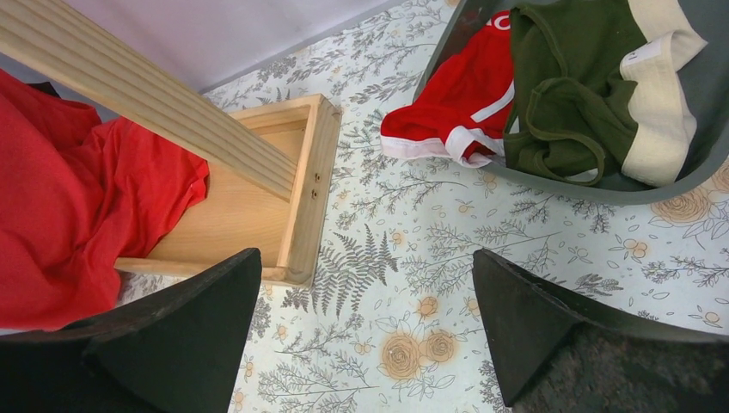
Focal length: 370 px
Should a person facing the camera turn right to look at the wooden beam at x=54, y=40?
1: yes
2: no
1
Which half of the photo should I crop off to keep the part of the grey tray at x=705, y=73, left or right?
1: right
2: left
2
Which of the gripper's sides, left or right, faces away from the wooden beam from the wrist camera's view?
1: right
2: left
1
